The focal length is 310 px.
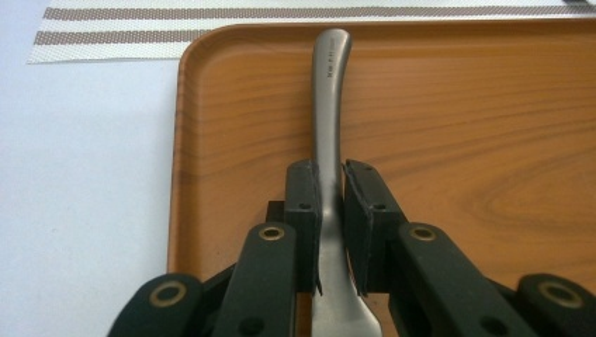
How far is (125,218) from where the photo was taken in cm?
12.0

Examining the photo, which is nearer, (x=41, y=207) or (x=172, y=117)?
(x=41, y=207)

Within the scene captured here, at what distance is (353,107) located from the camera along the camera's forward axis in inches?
6.23

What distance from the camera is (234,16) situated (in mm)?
194

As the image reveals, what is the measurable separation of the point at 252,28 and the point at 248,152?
77 mm

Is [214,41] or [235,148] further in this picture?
[214,41]

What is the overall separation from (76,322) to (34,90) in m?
0.117

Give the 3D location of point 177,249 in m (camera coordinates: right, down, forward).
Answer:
(-0.042, 0.028, 0.105)

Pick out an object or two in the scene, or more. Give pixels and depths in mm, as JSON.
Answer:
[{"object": "silver utensil", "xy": [329, 106], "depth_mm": 124}, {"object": "wooden tray", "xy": [457, 141], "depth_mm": 153}]

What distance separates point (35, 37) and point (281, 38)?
0.450ft

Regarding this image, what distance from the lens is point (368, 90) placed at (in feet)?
0.545

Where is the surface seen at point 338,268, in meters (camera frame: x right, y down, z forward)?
(0.011, 0.028, 0.085)

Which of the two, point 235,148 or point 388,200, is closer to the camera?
point 388,200

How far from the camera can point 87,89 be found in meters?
0.153

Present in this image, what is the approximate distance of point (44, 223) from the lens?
0.379ft

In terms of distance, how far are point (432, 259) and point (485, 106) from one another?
14.1 cm

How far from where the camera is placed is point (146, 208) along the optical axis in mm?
122

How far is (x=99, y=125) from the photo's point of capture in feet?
0.464
